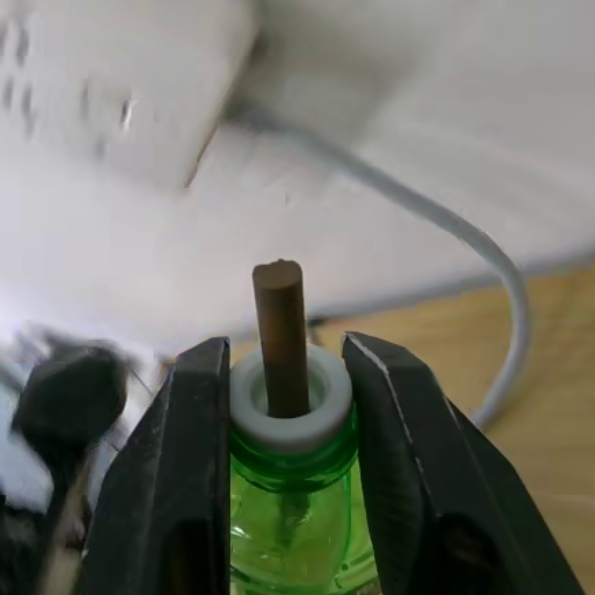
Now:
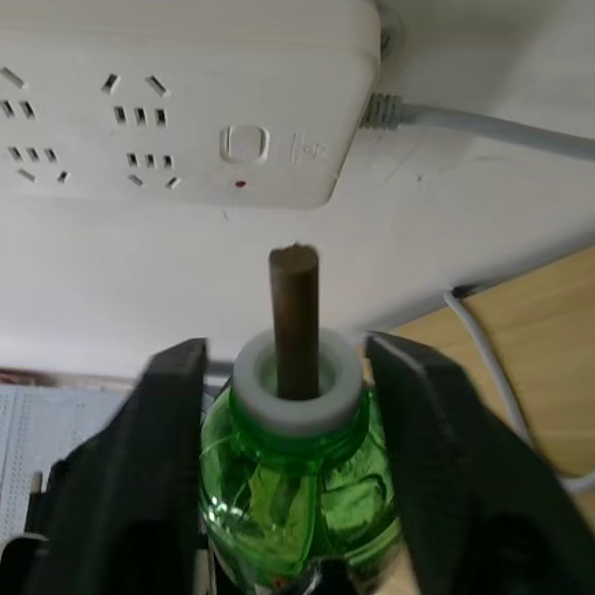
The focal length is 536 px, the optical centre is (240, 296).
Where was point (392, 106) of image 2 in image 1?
[262, 113]
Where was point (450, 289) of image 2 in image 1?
hidden
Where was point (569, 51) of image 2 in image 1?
[421, 111]
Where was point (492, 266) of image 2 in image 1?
[341, 300]
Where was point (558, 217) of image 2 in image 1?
[400, 267]
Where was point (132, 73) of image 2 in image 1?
out of view
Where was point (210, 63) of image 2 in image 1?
[83, 8]
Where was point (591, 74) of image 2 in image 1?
[437, 139]
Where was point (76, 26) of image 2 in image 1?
out of view
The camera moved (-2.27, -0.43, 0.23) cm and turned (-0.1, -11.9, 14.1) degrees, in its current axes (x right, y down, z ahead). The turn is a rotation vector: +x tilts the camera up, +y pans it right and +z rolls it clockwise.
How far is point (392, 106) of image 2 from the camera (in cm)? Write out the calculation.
In image 1: (262, 113)
Lens distortion: small
With the camera's turn undone = (262, 113) rotated by (0.1, 11.9, -14.1) degrees = (328, 94)
Shift in x = 328 - 392 = -64 px
Pixels from centre = 328 - 240 = 88 px
Depth = (focal length * move right - pixels from centre * move ahead) / shift = (536 * (-2.27) - 88 * 0.23) / (-64) = (-1216.72 - 20.24) / (-64) = -1236.96 / (-64) = 19.3 cm
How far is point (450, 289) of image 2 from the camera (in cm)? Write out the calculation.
In image 1: hidden, so can't triangulate
Estimated depth ≈ 40.4 cm
